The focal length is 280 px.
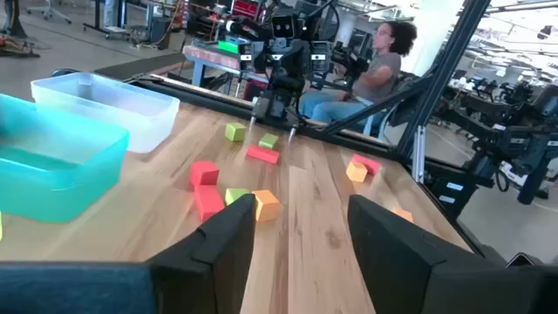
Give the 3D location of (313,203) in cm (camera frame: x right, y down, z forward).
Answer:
(5.2, 7.1, 45.4)

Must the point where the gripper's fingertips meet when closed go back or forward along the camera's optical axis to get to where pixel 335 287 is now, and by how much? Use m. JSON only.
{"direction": "forward", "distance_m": 0.193}

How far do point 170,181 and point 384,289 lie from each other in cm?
36.7

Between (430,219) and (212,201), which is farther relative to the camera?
(430,219)

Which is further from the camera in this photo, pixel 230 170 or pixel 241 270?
pixel 230 170

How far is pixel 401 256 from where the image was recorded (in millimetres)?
71

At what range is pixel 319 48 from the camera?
572 millimetres

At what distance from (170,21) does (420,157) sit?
4.427 m

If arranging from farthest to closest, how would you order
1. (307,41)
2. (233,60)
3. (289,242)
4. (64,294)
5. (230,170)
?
(233,60) → (307,41) → (230,170) → (289,242) → (64,294)

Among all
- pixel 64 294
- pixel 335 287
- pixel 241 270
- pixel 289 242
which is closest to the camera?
pixel 64 294

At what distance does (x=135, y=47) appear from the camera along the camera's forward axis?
4.220 m

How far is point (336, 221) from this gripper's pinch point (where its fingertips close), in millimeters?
332

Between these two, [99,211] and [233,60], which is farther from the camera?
[233,60]

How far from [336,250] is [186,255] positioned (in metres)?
0.327

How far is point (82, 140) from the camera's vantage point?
365 mm

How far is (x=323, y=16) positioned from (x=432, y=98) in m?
0.353

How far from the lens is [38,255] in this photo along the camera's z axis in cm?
24.5

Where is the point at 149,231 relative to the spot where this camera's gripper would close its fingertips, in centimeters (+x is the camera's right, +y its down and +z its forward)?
(-15.2, 5.9, 19.4)

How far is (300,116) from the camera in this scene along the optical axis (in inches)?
29.96

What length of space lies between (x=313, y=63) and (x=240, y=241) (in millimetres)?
557

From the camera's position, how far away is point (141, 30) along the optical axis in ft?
14.206

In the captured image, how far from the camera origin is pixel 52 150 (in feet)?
1.209

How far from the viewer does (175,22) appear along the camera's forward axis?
13.596 feet

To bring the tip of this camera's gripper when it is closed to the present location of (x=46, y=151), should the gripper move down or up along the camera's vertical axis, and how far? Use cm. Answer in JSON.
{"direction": "up", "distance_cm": 3.0}

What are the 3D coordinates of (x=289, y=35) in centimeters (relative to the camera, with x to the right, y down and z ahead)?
(1.8, -25.2, 57.1)

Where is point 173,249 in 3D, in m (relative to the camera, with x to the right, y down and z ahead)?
(-0.024, 0.021, 0.064)

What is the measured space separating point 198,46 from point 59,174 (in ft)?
5.670
